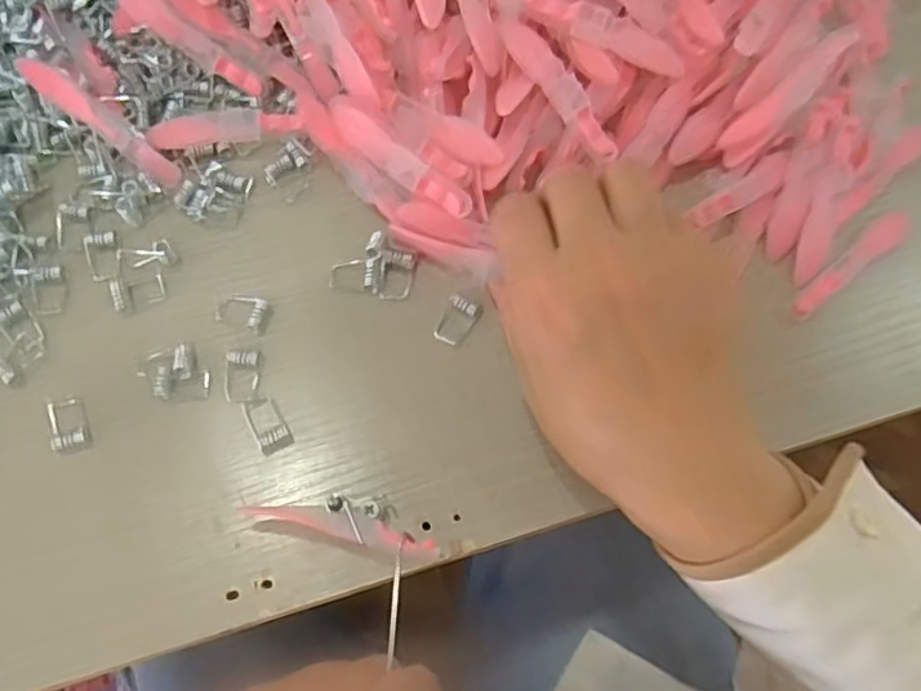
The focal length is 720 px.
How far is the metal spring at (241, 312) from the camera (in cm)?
32.2
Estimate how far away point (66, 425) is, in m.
0.302
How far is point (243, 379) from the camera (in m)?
0.310
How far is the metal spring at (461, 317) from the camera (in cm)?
32.1
